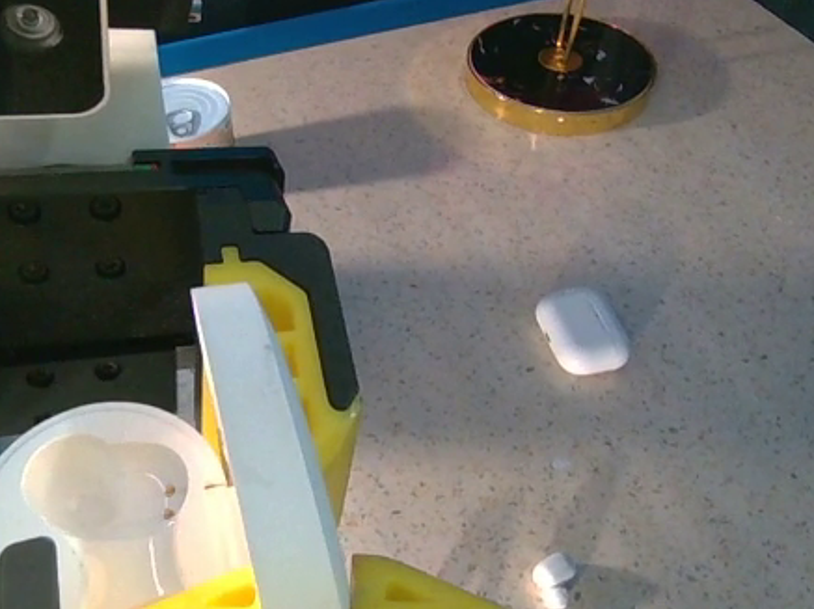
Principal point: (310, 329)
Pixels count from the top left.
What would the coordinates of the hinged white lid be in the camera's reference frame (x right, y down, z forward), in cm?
-0.5, 1.1, 7.9
